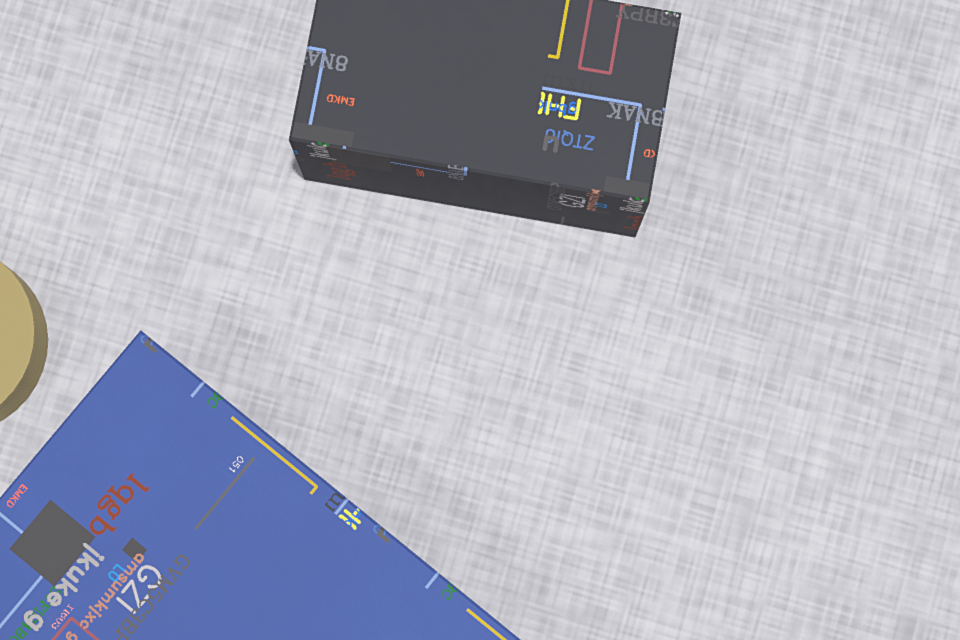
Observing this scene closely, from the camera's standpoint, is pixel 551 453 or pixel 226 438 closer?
pixel 226 438

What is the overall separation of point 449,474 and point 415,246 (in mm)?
69

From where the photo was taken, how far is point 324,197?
1.957 feet

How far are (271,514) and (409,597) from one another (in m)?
0.044

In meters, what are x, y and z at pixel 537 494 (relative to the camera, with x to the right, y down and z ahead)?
(0.017, 0.051, 0.583)

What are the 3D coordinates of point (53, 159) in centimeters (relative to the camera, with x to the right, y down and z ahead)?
(-12.9, -4.9, 59.8)

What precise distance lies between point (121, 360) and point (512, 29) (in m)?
0.143

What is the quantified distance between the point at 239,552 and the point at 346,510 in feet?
0.103

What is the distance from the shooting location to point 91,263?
59.4 centimetres

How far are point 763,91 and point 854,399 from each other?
97 millimetres

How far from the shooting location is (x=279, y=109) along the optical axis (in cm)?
60.1

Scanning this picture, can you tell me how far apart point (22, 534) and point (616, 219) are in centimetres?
19.0

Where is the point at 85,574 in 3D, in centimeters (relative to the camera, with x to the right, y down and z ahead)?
(-10.8, 7.0, 54.1)

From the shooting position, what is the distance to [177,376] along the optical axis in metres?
0.550

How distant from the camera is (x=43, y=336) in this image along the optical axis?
22.97 inches

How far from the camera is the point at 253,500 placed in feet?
1.786

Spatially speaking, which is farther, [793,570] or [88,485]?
[793,570]

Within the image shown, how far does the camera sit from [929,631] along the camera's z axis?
1.894ft

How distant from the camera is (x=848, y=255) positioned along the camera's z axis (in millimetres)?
594

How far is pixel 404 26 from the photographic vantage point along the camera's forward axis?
551 millimetres

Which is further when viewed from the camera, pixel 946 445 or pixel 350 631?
pixel 946 445
